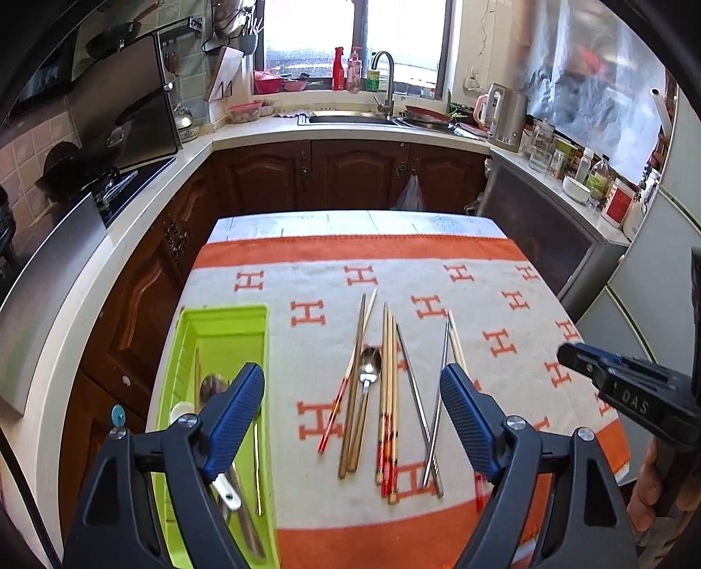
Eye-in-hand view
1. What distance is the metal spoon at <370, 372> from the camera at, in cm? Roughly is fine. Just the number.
30
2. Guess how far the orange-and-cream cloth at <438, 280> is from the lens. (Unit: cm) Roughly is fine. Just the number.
43
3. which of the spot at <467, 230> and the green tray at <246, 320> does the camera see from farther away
spot at <467, 230>
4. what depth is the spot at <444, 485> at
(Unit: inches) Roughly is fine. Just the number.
9
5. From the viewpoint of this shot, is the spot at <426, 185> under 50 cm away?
Nope.
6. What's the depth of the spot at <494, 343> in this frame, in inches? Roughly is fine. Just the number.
14
